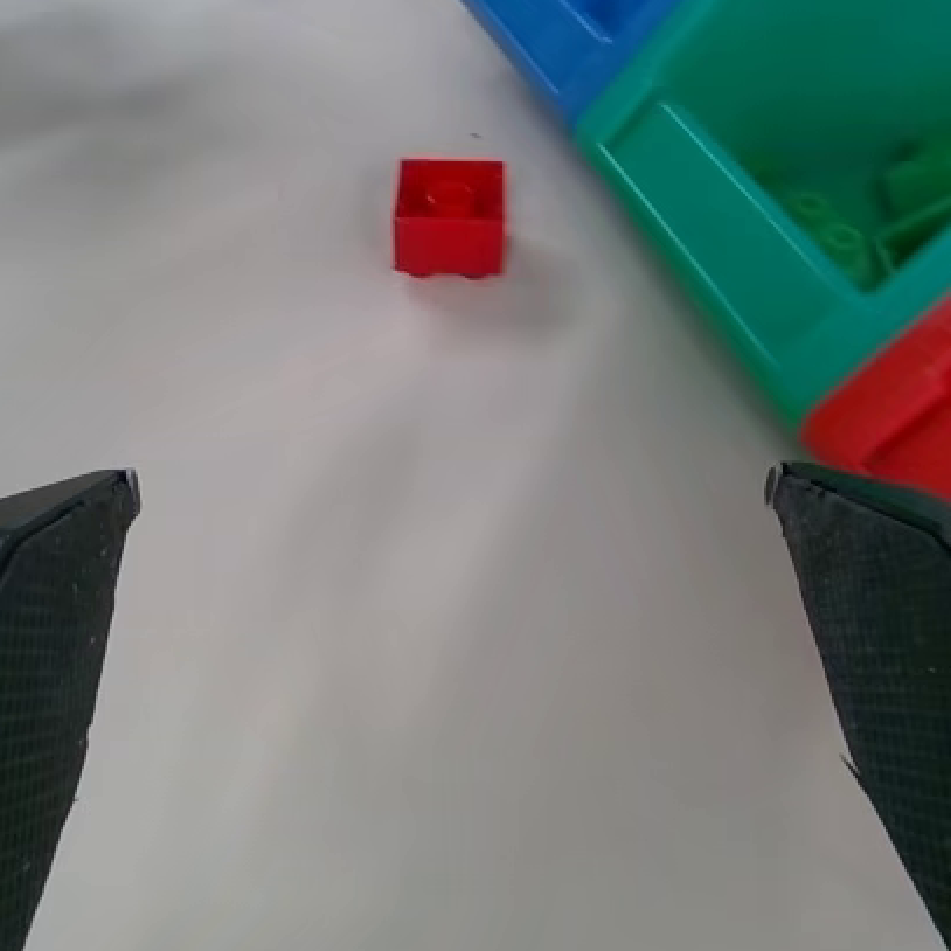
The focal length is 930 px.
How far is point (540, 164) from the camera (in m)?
0.312
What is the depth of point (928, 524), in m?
0.075
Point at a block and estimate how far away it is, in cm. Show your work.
Location: (452, 218)
Opposite edges: (449, 160), (449, 274)
Span in the image = 274 - 160 = 114 px
True span: about 3.3 cm
Depth = focal length * true span / span in the image = 930 * 3.3 / 114 = 26.9 cm
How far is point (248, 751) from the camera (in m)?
0.186
